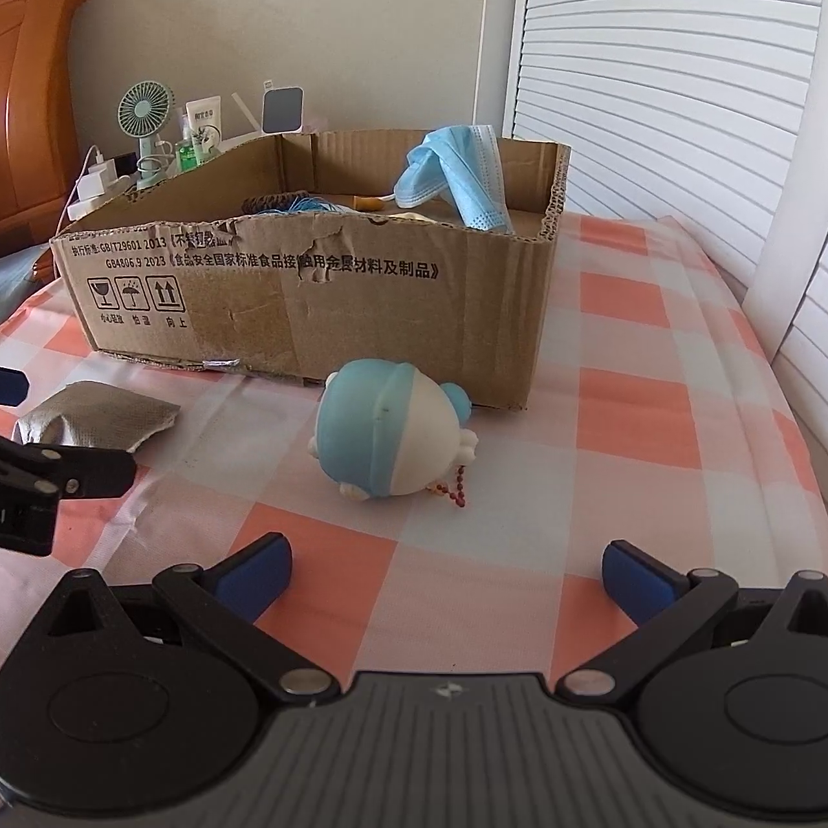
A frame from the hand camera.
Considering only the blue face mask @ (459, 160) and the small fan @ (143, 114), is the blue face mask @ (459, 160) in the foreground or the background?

The foreground.

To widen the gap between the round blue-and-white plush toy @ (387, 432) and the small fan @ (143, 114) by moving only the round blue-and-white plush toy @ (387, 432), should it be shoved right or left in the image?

Right.

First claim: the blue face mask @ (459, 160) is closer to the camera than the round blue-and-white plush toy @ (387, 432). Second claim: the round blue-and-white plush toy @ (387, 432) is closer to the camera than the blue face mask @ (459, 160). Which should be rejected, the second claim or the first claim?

The first claim.

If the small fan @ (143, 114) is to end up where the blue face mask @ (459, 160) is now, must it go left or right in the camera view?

Right.

